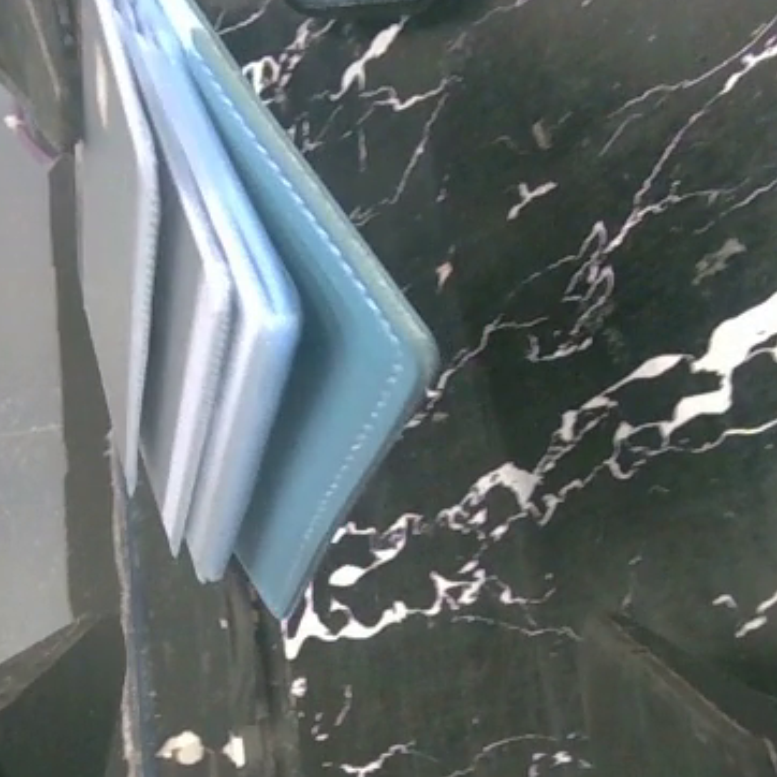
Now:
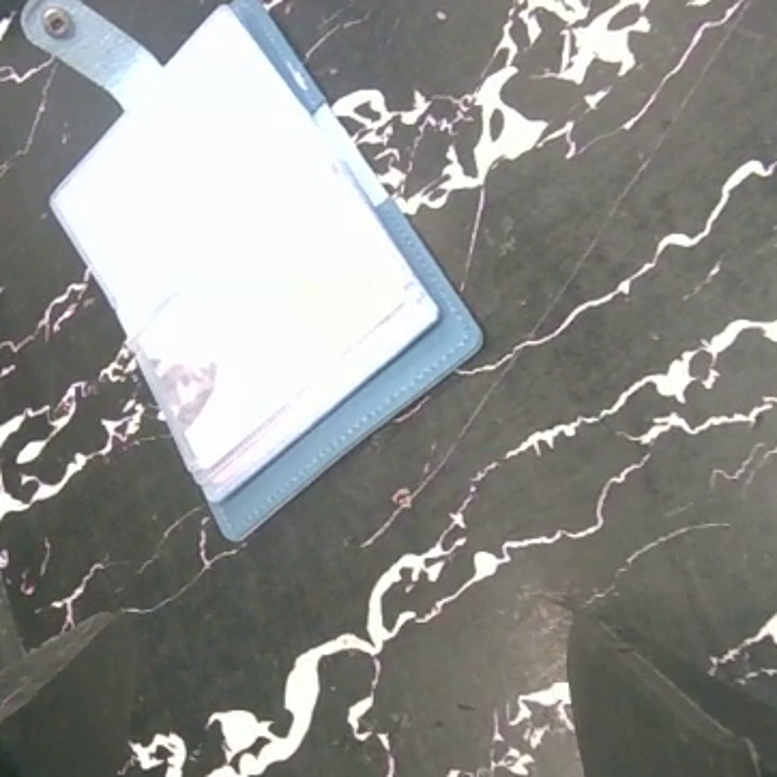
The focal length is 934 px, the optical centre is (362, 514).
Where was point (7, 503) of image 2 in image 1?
[312, 625]
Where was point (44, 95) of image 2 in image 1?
[425, 132]
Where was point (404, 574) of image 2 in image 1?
out of view
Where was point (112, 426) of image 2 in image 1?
[444, 585]
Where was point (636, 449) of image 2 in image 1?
out of view
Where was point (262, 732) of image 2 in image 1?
out of view
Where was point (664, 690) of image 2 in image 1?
on the gripper
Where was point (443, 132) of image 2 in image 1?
out of view
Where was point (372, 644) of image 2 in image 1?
out of view
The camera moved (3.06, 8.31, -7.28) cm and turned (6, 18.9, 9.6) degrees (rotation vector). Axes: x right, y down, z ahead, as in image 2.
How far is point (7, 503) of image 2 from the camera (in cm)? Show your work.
In image 1: (312, 625)
Lens distortion: small
Without the rotation = (312, 625) rotated by (-6, -18.9, -9.6) degrees = (13, 773)
Disparity in y = 773 - 503 = 270 px
Pixels from centre = 773 - 514 = 259 px
Depth = (focal length · move down - pixels from centre · move ahead) / disparity = (934 · 8.31 - 259 · (-7.28)) / 270 = (7761.54 - (-1885.52)) / 270 = 9647.06 / 270 = 35.7 cm
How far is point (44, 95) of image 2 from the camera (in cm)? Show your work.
In image 1: (425, 132)
Lens distortion: small
Without the rotation = (425, 132) rotated by (-6, -18.9, -9.6) degrees = (57, 249)
Disparity in y = 249 - 95 = 154 px
Pixels from centre = 249 - 514 = -265 px
Depth = (focal length · move down - pixels from centre · move ahead) / disparity = (934 · 8.31 - (-265) · (-7.28)) / 154 = (7761.54 - 1929.2) / 154 = 5832.34 / 154 = 37.9 cm
